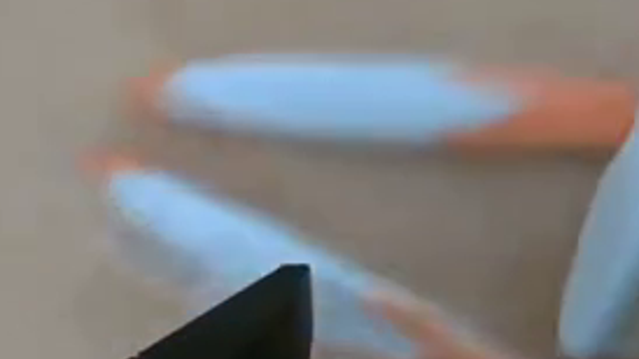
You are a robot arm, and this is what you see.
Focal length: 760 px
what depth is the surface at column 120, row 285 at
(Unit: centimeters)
Depth: 13.4 cm.
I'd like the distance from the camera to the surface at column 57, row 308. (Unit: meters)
The depth is 0.137 m.
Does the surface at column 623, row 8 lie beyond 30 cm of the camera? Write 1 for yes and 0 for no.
0
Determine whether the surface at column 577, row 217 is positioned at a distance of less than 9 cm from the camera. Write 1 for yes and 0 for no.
0
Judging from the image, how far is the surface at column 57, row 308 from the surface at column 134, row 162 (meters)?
Somewhere around 0.029 m.
